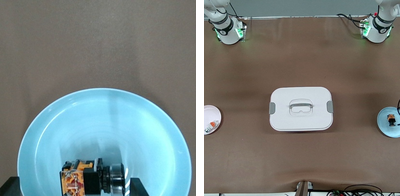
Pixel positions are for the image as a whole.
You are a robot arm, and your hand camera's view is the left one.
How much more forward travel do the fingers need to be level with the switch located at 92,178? about 2.5 centimeters
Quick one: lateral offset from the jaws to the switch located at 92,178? 1.6 centimeters to the right
